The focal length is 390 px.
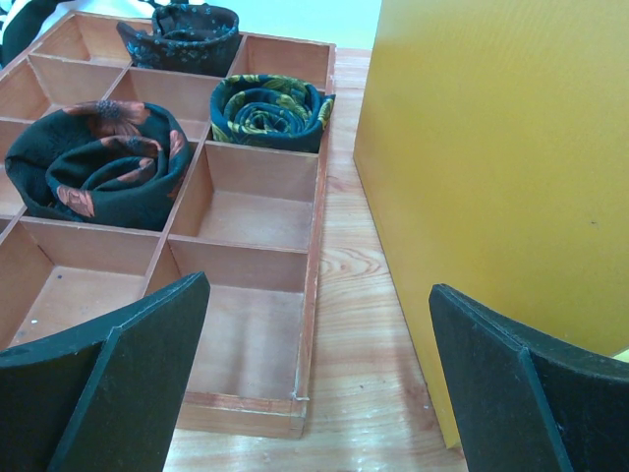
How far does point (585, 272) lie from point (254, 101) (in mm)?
274

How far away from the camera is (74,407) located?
0.070 metres

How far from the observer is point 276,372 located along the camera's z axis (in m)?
0.221

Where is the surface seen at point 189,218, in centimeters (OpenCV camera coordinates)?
(-8.6, -1.4, 25.1)

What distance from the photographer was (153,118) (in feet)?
0.822

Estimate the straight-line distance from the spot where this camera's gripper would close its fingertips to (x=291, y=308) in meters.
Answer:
0.103

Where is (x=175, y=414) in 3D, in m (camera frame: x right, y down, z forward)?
(-0.046, 0.055, 0.120)

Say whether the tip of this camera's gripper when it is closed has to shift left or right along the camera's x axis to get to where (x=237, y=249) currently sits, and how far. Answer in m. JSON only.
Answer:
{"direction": "left", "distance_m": 0.047}

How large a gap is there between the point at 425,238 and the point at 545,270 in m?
0.090

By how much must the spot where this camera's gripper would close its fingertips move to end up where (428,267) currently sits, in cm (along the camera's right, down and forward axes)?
(6.0, -0.3, 6.0)

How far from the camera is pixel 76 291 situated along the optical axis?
0.785 ft

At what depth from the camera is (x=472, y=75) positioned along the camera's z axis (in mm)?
156

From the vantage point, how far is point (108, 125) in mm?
248

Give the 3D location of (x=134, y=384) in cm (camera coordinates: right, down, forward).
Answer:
(-4.5, 3.5, 9.2)

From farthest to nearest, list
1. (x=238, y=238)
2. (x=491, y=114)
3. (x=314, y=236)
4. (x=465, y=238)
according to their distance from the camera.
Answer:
(x=238, y=238) → (x=314, y=236) → (x=465, y=238) → (x=491, y=114)

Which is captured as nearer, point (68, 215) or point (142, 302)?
point (142, 302)

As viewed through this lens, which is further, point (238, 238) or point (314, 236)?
point (238, 238)

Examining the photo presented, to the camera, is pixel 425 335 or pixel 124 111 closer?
pixel 425 335

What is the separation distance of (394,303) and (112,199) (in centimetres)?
18.3

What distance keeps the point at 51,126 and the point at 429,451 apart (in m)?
0.284

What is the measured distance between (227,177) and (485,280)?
0.665 ft

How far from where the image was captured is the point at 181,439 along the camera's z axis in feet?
0.646

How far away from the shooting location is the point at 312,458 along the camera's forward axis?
7.78 inches

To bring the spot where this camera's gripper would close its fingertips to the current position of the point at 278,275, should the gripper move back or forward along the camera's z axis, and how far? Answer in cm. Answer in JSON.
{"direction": "forward", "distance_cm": 9.1}

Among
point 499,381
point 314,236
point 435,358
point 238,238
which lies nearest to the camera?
point 499,381

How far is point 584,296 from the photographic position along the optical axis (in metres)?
0.109

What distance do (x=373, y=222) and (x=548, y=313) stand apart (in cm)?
18.4
